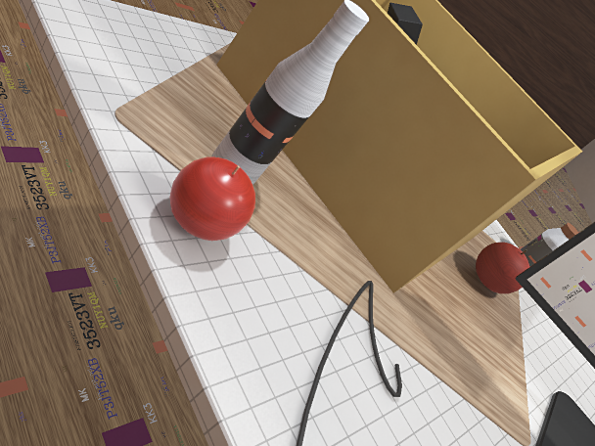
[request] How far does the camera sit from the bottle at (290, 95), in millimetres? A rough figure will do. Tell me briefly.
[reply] The camera is 547 mm from the bottle at (290, 95).
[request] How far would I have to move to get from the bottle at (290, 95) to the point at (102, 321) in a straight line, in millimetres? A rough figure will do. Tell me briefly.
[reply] They're about 801 mm apart.
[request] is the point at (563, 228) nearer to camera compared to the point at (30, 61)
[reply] yes
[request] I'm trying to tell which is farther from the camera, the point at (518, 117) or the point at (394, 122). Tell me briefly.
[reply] The more distant is the point at (518, 117).
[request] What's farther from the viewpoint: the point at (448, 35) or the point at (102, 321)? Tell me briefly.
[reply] That would be the point at (102, 321).
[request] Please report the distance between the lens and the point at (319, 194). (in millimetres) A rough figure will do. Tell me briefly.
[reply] It's roughly 713 mm from the lens.
